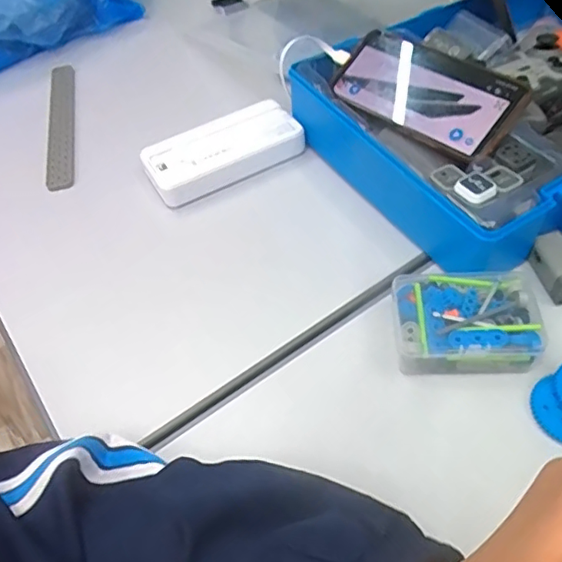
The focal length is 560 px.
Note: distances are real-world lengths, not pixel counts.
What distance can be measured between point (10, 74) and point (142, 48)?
0.167 meters

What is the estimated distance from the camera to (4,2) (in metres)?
0.613

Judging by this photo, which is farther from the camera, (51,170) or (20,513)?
(51,170)

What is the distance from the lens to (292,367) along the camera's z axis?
402 mm

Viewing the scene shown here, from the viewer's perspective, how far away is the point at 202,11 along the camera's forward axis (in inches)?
28.28

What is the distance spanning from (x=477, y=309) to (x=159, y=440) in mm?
233

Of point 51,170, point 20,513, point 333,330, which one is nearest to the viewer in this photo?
point 20,513

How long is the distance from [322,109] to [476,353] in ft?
0.829

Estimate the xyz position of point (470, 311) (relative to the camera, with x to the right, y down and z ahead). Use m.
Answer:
(0.128, 0.021, 0.377)

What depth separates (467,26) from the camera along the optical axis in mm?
559

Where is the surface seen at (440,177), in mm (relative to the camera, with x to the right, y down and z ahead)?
(118, -77, 413)

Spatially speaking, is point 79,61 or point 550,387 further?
point 79,61

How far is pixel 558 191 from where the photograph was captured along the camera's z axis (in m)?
0.393

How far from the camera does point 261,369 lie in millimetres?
401

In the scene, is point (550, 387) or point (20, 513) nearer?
point (20, 513)

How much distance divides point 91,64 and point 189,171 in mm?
279

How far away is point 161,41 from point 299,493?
23.37 inches

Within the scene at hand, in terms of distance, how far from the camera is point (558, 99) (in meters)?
0.471

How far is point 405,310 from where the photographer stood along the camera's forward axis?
383 mm

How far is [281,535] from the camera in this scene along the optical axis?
0.237 metres

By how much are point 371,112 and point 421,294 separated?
18.4 cm

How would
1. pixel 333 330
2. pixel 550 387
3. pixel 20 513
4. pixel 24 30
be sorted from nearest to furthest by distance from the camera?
pixel 20 513, pixel 550 387, pixel 333 330, pixel 24 30

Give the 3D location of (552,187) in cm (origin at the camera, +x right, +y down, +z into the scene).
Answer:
(19.2, -6.6, 39.4)
